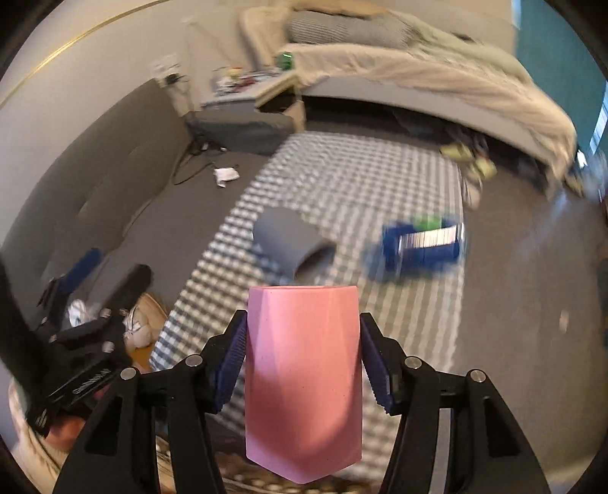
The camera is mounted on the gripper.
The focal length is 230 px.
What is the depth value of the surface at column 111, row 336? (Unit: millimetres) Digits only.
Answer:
98
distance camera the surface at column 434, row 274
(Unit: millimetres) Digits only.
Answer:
292
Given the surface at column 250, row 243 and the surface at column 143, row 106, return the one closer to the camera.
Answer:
surface at column 250, row 243
